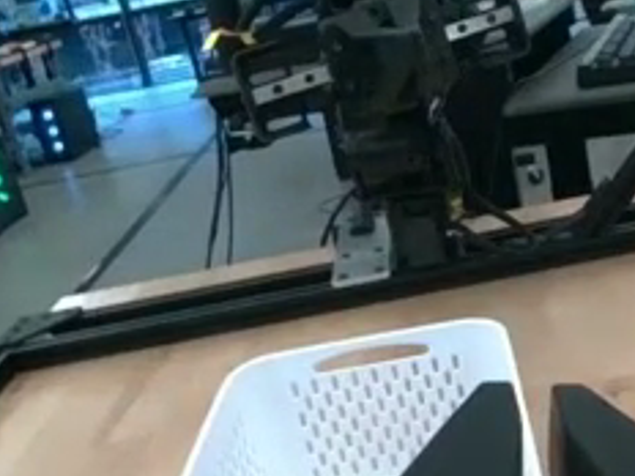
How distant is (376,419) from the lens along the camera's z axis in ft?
1.603

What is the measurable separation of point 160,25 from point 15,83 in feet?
2.749

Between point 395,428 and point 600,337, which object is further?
point 600,337

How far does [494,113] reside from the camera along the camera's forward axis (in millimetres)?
1047

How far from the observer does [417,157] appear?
2.330ft

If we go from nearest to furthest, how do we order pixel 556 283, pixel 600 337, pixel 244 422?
1. pixel 244 422
2. pixel 600 337
3. pixel 556 283

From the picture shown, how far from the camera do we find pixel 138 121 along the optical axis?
207.34 inches

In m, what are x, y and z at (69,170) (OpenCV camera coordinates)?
(-1.402, -0.381, 5.448)

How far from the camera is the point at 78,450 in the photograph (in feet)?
2.087

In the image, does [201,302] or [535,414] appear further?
[201,302]

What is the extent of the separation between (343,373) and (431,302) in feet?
0.832

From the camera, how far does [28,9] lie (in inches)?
196.16

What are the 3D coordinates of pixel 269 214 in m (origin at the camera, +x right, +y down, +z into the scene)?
(-0.173, -0.089, 3.602)

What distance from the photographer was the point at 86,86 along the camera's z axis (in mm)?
5073

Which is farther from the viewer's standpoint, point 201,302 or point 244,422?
point 201,302

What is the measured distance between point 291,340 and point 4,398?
23.6 cm

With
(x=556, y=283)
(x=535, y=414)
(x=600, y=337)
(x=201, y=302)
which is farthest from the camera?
(x=201, y=302)

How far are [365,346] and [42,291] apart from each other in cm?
355.0

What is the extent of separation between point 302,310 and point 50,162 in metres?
4.903

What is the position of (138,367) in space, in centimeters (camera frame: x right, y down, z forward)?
(-14.2, 10.7, 74.9)

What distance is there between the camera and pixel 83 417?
68.2 centimetres

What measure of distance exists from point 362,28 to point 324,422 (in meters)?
0.240

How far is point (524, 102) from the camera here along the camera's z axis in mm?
1085
